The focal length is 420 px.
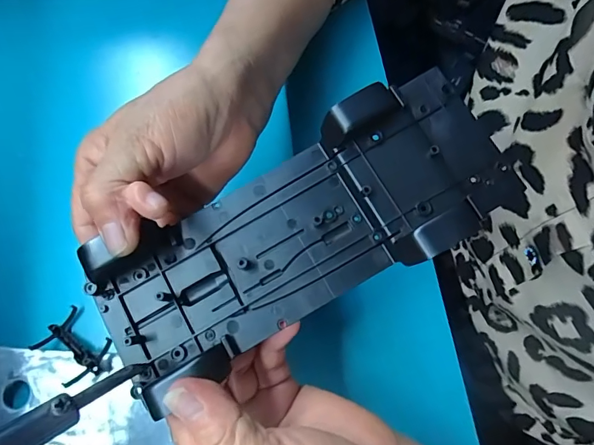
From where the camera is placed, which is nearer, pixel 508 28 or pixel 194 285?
pixel 194 285

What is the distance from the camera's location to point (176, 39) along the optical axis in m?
0.544

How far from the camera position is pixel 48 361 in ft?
0.897

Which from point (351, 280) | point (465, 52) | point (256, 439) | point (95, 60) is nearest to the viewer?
point (256, 439)

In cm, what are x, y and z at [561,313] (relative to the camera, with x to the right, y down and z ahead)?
(15.6, 5.4, 25.1)

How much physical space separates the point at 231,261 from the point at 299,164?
0.188 ft

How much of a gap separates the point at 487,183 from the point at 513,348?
17.3cm

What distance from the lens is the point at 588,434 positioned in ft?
0.841

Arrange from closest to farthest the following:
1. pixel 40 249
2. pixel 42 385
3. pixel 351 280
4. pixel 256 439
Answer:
pixel 256 439, pixel 351 280, pixel 42 385, pixel 40 249

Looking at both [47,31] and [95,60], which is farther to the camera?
[95,60]

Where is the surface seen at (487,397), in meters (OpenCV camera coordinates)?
(0.177, 0.162, 0.392)

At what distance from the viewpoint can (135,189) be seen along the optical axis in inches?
6.79

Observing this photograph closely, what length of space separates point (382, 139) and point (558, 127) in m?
0.101

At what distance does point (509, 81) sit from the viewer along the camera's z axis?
0.254 meters

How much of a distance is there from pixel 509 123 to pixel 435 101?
8.3 cm

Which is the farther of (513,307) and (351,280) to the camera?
(513,307)

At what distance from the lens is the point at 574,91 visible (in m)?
0.209

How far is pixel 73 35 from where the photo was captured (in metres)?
0.477

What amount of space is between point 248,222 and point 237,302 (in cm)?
3.8

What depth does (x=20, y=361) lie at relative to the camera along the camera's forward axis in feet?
0.902

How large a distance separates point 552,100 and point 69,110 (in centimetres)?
55.0

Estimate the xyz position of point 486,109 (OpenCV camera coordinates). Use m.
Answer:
(0.120, -0.072, 0.270)

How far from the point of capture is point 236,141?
0.221 m
